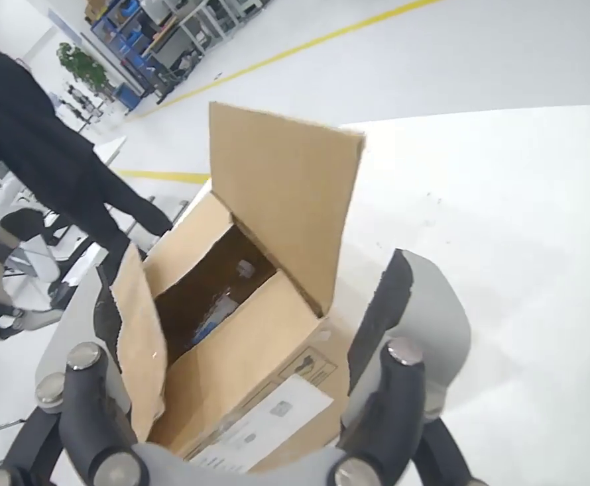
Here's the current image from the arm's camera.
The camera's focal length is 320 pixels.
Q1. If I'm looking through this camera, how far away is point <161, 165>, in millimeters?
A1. approximately 3258 millimeters

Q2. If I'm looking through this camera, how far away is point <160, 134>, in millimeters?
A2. approximately 4028 millimeters

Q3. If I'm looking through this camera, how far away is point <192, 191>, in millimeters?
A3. approximately 2414 millimeters

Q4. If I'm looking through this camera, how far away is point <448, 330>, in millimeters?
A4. approximately 87 millimeters

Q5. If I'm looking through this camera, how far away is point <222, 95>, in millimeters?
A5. approximately 3344 millimeters

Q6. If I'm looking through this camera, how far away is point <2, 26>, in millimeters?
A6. approximately 5090 millimeters

